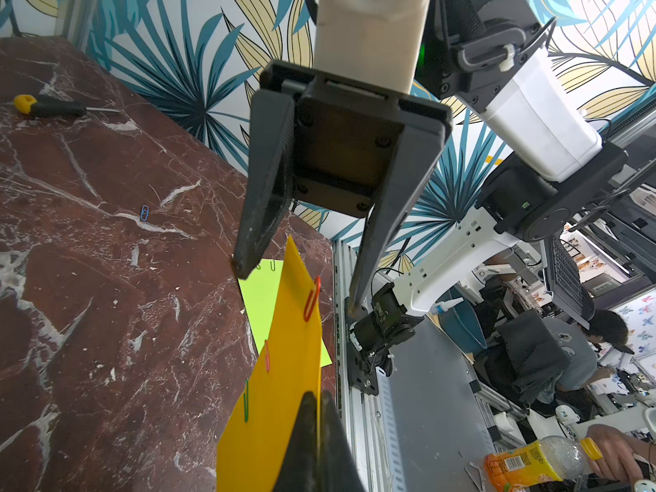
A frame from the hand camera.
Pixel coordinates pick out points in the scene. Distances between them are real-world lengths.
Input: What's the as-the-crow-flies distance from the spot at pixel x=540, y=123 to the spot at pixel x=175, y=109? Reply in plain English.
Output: Approximately 690 mm.
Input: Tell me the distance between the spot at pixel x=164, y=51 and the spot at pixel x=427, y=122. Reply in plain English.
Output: Straight line: 672 mm.
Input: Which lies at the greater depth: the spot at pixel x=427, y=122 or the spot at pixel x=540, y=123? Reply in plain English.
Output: The spot at pixel x=540, y=123 lies farther out.
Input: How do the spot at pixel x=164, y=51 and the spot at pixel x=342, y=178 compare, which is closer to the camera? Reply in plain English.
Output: The spot at pixel x=342, y=178 sits closer.
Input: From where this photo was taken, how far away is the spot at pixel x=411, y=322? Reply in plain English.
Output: 497 mm or so.
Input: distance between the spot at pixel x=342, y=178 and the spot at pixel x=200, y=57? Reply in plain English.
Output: ~600 mm
